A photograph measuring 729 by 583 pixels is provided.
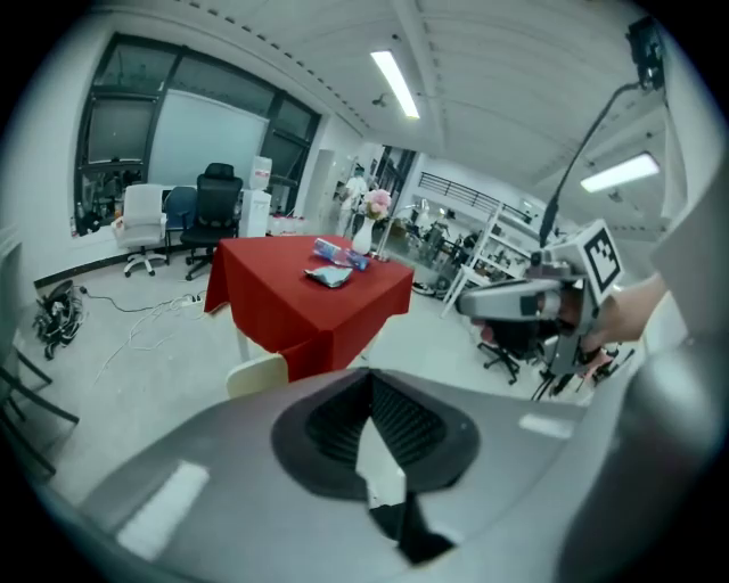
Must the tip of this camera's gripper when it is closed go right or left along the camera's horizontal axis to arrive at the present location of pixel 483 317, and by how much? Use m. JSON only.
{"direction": "right", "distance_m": 0.108}

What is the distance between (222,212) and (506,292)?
91.91 inches

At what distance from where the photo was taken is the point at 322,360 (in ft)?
1.237

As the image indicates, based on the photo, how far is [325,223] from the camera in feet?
10.979

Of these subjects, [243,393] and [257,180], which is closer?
[243,393]

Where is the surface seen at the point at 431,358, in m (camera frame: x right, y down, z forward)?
(0.642, 0.737, 1.546)

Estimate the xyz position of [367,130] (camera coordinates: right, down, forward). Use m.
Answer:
(0.041, -3.736, 3.369)

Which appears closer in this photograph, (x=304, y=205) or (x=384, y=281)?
(x=384, y=281)

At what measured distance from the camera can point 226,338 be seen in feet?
3.189

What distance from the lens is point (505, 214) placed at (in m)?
2.250

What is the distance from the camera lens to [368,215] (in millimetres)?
847

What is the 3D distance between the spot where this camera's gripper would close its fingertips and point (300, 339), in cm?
33.3

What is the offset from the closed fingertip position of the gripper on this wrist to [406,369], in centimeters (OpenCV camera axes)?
(33.0, 67.2, 121.9)

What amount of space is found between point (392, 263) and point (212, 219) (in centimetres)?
202.7

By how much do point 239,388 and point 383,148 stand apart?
604.7 cm

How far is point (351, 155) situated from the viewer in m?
3.045

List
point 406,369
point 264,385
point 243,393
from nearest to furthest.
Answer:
point 243,393
point 264,385
point 406,369

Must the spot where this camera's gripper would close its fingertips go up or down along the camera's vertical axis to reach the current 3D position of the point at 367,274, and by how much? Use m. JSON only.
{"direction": "up", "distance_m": 0.088}

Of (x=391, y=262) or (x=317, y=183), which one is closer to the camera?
(x=391, y=262)

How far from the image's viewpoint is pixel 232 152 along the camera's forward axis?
177.6 cm

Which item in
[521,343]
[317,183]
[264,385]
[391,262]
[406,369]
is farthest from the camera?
[317,183]

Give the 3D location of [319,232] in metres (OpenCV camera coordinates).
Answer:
(-0.930, -1.018, 3.325)

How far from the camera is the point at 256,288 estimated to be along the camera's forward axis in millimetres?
439

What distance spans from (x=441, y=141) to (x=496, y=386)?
3873 mm

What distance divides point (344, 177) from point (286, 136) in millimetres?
1357

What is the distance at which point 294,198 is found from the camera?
3243 millimetres

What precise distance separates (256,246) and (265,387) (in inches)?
19.99
